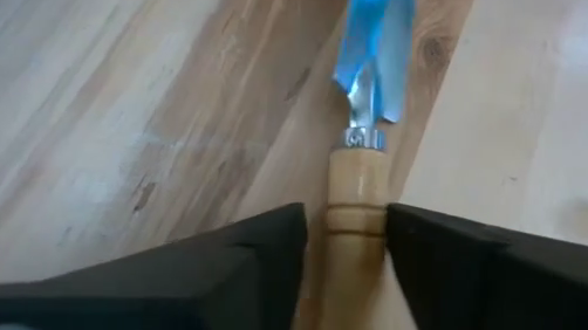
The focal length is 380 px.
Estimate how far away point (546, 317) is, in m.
0.04
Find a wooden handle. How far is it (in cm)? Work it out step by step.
Location: (360, 166)
Edges: (327, 255), (383, 258)
Apparent span = sqrt((383 - 327)^2 + (258 - 255)^2) = 56 px
Real span: about 1.4 cm
Depth = focal length * real span / apparent span = 380 * 1.4 / 56 = 9.5 cm
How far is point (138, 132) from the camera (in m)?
0.10
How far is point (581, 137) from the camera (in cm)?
13.4
